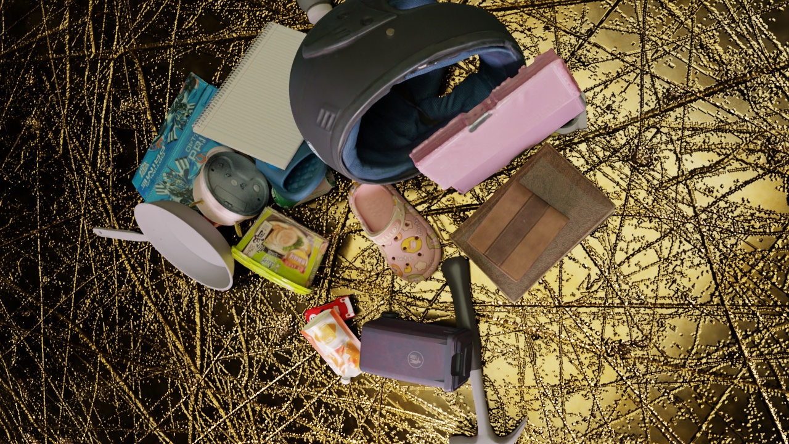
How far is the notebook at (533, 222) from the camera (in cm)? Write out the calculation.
Edge pixels: (481, 270), (582, 173)
Real span ≈ 21.4 cm
Apparent span = √((582 - 481)² + (270 - 173)²) = 140 px
Focal length ≈ 570 px
Depth = focal length × real span / apparent span = 570 × 21.4 / 140 = 87.1 cm
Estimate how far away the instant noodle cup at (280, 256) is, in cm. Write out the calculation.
Edge pixels: (232, 246), (311, 291)
Real span ≈ 14.6 cm
Apparent span = √((311 - 232)² + (291 - 246)²) = 91 px
Depth = focal length × real span / apparent span = 570 × 14.6 / 91 = 91.5 cm
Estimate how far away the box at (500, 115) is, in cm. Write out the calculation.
Edge pixels: (429, 178), (571, 74)
Real span ≈ 24.8 cm
Apparent span = √((571 - 429)² + (178 - 74)²) = 176 px
Depth = focal length × real span / apparent span = 570 × 24.8 / 176 = 80.3 cm
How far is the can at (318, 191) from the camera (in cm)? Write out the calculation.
Edge pixels: (274, 200), (335, 180)
Real span ≈ 10.8 cm
Apparent span = √((335 - 274)² + (200 - 180)²) = 64 px
Depth = focal length × real span / apparent span = 570 × 10.8 / 64 = 96.2 cm
